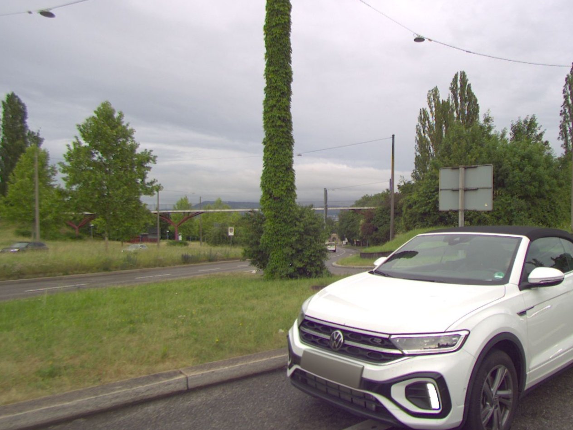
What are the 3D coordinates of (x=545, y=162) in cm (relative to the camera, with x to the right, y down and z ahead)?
(1985, -388, 3286)

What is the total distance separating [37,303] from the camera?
34.2 ft

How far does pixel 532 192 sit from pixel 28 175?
5240cm

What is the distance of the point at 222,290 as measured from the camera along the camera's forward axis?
11201 millimetres

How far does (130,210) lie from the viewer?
33.0 metres

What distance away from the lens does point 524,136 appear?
122ft

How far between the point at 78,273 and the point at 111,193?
291 inches

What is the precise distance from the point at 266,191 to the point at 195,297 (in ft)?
23.3

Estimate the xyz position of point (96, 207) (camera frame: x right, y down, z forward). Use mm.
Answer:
(-12490, -416, 31624)

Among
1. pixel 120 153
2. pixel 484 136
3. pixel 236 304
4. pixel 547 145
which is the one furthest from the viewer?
pixel 484 136

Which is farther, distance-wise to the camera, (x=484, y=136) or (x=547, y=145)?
(x=484, y=136)

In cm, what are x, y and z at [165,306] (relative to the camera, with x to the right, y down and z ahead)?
(-227, 168, 885)

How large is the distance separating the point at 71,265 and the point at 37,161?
1413 inches

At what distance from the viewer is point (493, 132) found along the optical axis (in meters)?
41.3

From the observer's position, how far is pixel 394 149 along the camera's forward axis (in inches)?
1723

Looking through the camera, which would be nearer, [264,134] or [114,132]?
[264,134]

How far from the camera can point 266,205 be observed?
1617 centimetres

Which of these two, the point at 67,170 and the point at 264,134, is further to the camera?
the point at 67,170

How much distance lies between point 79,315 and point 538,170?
33.1 metres

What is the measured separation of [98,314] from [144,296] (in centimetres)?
230

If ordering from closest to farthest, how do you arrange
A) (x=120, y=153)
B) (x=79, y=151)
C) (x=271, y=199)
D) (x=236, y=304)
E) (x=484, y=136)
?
(x=236, y=304) < (x=271, y=199) < (x=79, y=151) < (x=120, y=153) < (x=484, y=136)

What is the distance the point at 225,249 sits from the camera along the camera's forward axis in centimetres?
4874

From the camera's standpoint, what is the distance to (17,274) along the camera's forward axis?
21616 millimetres
